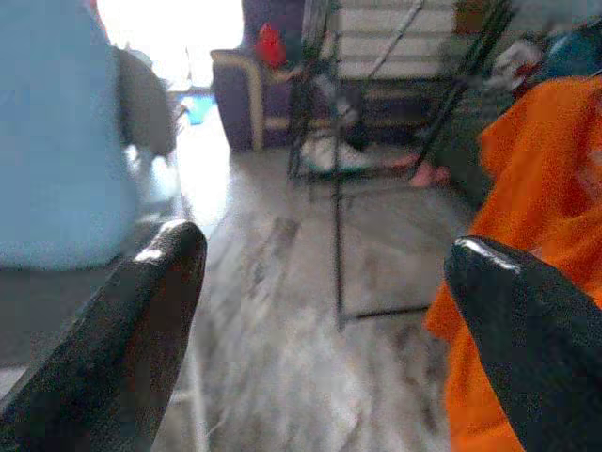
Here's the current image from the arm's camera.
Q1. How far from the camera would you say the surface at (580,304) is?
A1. 6.6 cm

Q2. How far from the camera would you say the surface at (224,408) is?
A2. 85.6 cm

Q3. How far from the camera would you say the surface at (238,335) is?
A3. 100.6 cm

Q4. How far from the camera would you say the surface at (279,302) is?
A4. 110.4 cm

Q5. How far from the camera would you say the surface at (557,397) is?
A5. 6.3 cm

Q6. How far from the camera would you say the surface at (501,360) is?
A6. 8.0 cm

